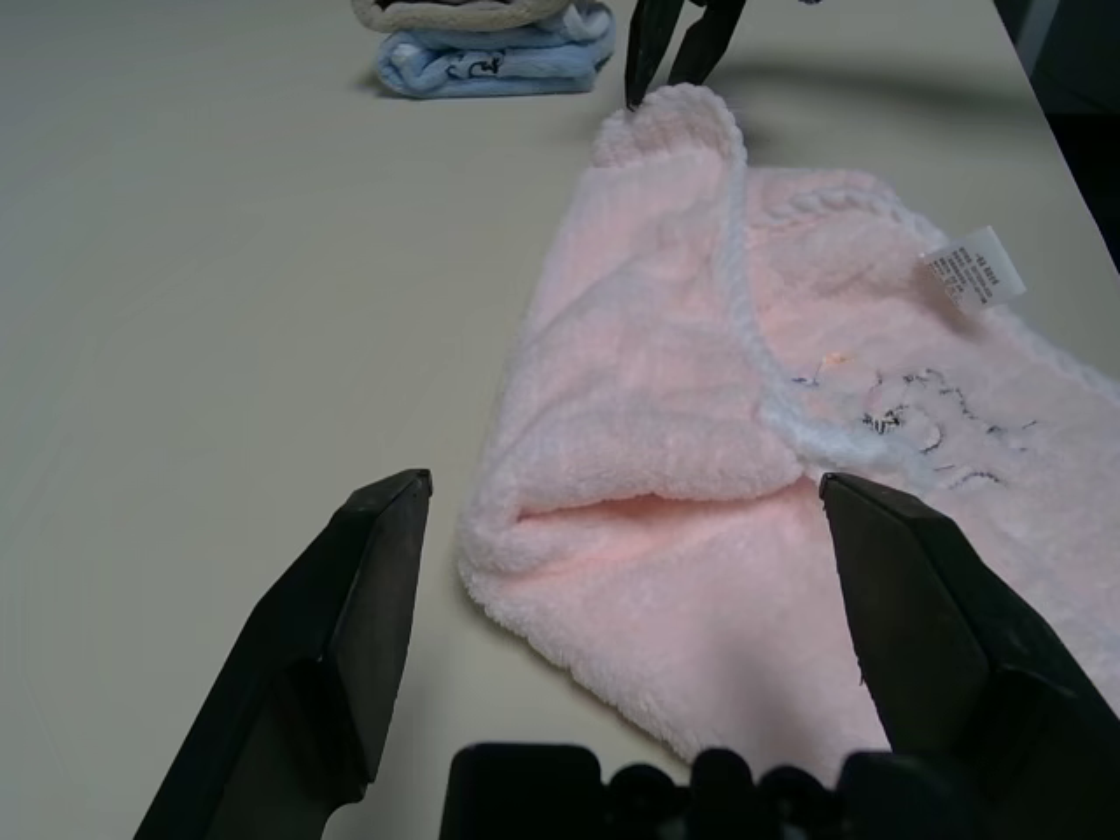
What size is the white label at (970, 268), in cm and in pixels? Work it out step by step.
Actual size ≈ 2.5 cm
Edges: (956, 241), (991, 305)
Size in pixels = √((991 - 956)² + (305 - 241)²) = 73 px
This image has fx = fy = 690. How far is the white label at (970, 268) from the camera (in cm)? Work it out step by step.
Depth = focal length × actual size / size in pixels = 690 × 2.5 / 73 = 23.6 cm
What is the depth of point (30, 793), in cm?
16.2
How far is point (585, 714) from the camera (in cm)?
16.7
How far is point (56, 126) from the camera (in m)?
0.486
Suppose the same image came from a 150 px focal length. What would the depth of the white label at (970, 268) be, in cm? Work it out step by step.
Depth = focal length × actual size / size in pixels = 150 × 2.5 / 73 = 5.1 cm
